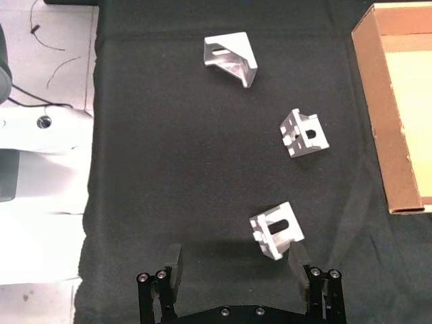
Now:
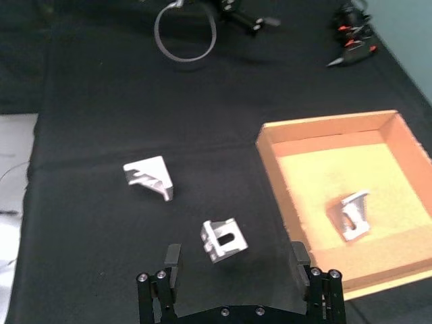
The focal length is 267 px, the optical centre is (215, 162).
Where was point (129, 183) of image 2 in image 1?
[205, 63]
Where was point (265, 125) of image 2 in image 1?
[375, 5]
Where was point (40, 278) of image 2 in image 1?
[118, 147]
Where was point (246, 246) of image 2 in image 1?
[327, 146]
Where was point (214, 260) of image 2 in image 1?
[293, 154]
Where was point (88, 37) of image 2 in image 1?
out of view
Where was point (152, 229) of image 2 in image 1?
[228, 115]
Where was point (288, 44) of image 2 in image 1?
out of view
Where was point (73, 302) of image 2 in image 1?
[150, 174]
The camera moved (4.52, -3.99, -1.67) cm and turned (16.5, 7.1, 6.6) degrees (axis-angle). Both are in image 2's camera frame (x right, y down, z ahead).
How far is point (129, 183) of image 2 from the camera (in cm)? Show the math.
Same point in image 1: (205, 63)
Lens distortion: small
Without the rotation = (205, 63) rotated by (-16.5, -7.1, -6.6) degrees = (166, 147)
Disparity in x = 166 - 129 = 37 px
Pixels from centre = 166 - 215 = -49 px
Depth = (focal length * move right - pixels from centre * move ahead) / disparity = (267 * 4.52 - (-49) * (-1.67)) / 37 = (1206.84 - 81.83) / 37 = 1125.01 / 37 = 30.4 cm
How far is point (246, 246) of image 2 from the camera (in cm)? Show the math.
Same point in image 1: (327, 146)
Lens distortion: small
Without the rotation = (327, 146) rotated by (-16.5, -7.1, -6.6) degrees = (293, 212)
Disparity in x = 293 - 246 = 47 px
Pixels from centre = 293 - 215 = 78 px
Depth = (focal length * move right - pixels from centre * move ahead) / disparity = (267 * 4.52 - 78 * (-1.67)) / 47 = (1206.84 - (-130.26)) / 47 = 1337.1 / 47 = 28.4 cm
